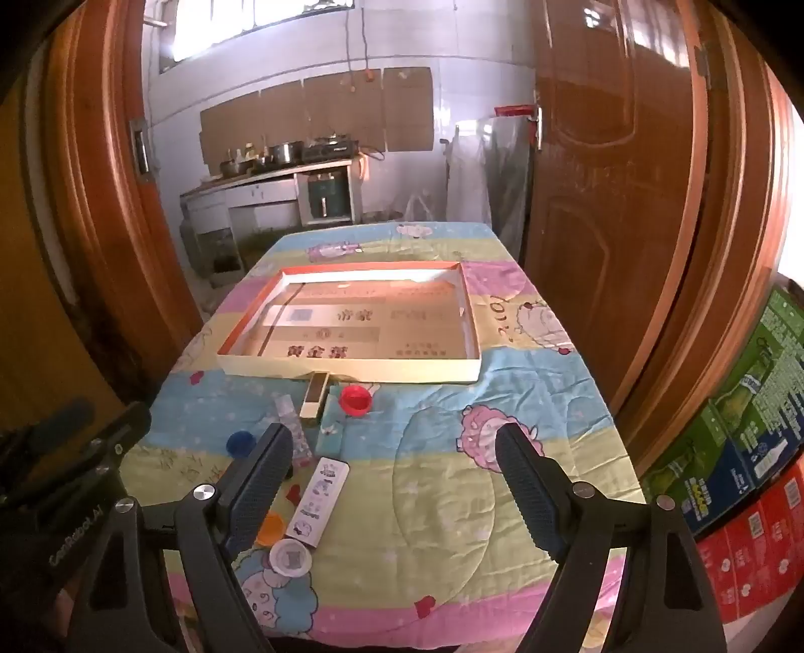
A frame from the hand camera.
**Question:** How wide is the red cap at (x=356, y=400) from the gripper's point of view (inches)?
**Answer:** 1.3 in

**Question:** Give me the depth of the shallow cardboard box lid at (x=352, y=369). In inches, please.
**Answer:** 12.4 in

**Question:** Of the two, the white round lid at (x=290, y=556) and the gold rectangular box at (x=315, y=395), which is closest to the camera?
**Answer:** the white round lid

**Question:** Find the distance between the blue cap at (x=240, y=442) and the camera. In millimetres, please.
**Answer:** 258 mm

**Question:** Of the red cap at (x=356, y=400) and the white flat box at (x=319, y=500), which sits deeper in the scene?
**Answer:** the red cap

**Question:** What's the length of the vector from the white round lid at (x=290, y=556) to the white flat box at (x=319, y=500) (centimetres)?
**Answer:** 5.3 cm

